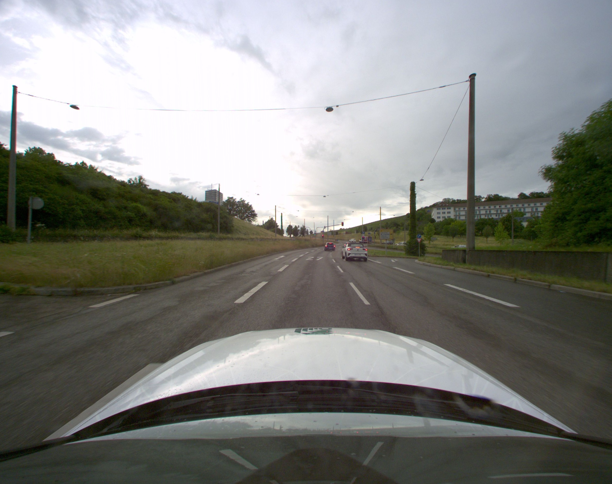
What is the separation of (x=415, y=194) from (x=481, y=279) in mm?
29788

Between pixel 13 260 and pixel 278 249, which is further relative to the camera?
pixel 278 249

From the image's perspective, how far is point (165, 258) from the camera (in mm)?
9698

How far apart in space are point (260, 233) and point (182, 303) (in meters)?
64.5

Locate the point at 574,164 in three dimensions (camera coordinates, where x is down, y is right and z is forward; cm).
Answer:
(-362, 1266, 1097)

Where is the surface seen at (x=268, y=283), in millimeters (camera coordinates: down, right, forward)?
(1539, -1523, 8337)

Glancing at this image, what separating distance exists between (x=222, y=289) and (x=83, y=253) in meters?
6.03

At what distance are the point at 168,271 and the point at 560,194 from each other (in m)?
18.9

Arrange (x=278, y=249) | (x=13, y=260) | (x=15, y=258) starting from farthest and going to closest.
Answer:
(x=278, y=249) > (x=15, y=258) > (x=13, y=260)

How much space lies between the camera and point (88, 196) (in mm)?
25222

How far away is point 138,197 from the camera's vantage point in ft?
114

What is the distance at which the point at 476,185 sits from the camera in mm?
14417

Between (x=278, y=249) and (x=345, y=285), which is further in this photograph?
(x=278, y=249)

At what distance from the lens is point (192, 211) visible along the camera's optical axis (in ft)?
137

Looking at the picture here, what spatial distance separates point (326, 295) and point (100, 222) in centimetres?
2931

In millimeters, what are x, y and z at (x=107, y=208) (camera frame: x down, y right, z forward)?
(-3610, -23250, 26205)

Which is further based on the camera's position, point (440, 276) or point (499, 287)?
point (440, 276)

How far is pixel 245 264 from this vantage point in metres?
15.2

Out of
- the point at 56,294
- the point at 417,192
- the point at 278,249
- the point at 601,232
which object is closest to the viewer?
the point at 56,294

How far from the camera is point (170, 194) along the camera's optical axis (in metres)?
49.2

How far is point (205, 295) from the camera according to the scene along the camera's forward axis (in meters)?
6.57

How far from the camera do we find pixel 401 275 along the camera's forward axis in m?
10.7

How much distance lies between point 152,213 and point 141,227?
2.89 m
